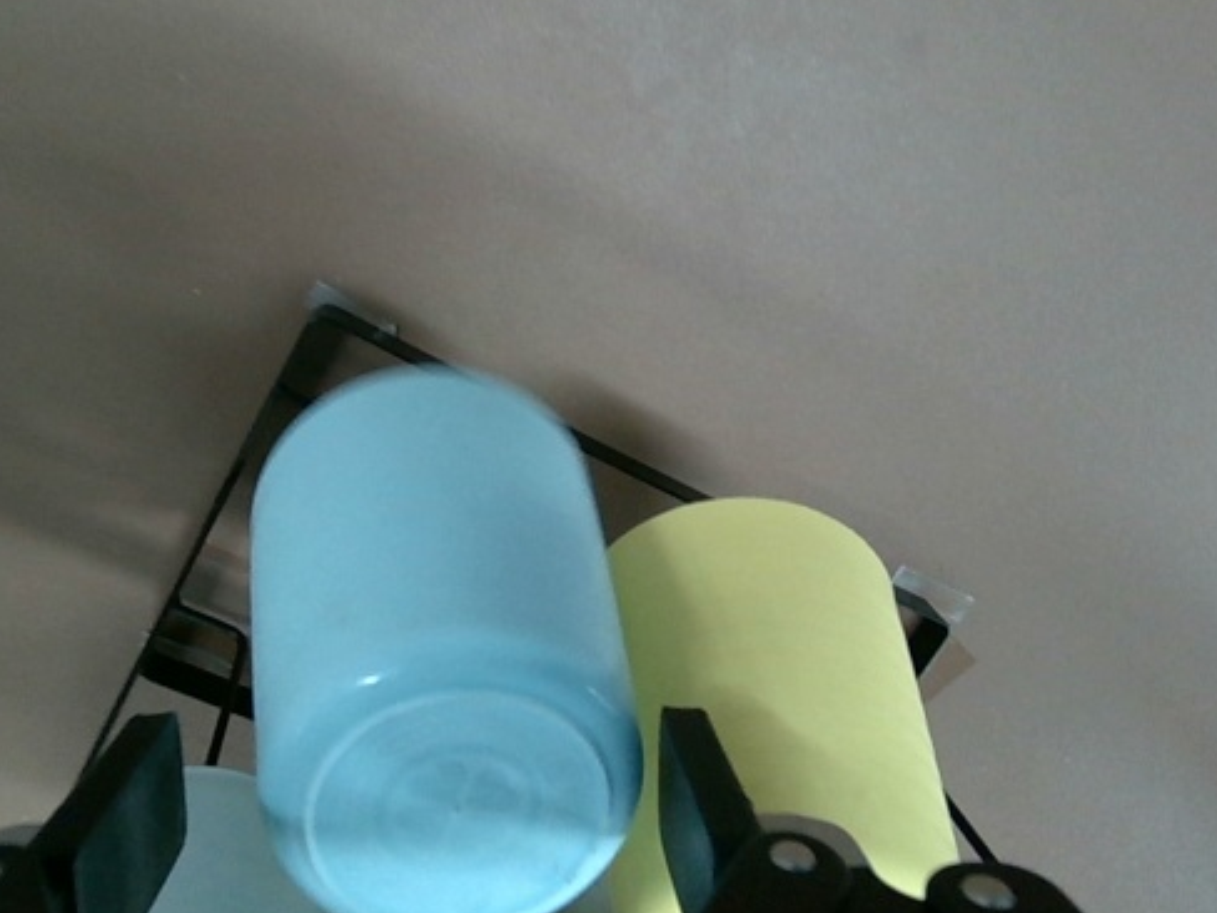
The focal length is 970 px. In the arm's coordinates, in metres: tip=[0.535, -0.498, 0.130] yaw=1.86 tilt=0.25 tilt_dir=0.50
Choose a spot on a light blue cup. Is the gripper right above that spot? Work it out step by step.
Light blue cup: at (440, 667)
Where the gripper would land: (423, 743)
Offset right in the picture ≈ 0.004 m
Offset up in the picture ≈ 0.025 m
Picture right, in the arm's axes = (cos(yaw), sin(yaw)) = (cos(1.86), sin(1.86)) = (-0.285, 0.958)
Picture up, in the arm's axes = (-sin(yaw), cos(yaw)) = (-0.958, -0.285)
Move = offset right · picture right + offset up · picture up = 0.004 · (-0.285, 0.958) + 0.025 · (-0.958, -0.285) = (-0.025, -0.003) m
New position = tip + move = (0.535, -0.498) + (-0.025, -0.003) = (0.510, -0.501) m
Distance to move = √((-0.025)² + (-0.003)²) = 0.025 m
Lined up (within 0.02 m)? 0.025 ≥ 0.02, so no
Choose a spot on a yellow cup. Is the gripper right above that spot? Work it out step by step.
Yellow cup: at (776, 667)
Where the gripper would land: (423, 743)
Offset right in the picture ≈ 0.065 m
Offset up in the picture ≈ 0.004 m
Picture right, in the arm's axes = (cos(yaw), sin(yaw)) = (cos(1.86), sin(1.86)) = (-0.285, 0.958)
Picture up, in the arm's axes = (-sin(yaw), cos(yaw)) = (-0.958, -0.285)
Move = offset right · picture right + offset up · picture up = 0.065 · (-0.285, 0.958) + 0.004 · (-0.958, -0.285) = (-0.022, 0.061) m
New position = tip + move = (0.535, -0.498) + (-0.022, 0.061) = (0.513, -0.437) m
Distance to move = √((-0.022)² + 0.061²) = 0.065 m
Lined up (within 0.02 m)? 0.065 ≥ 0.02, so no
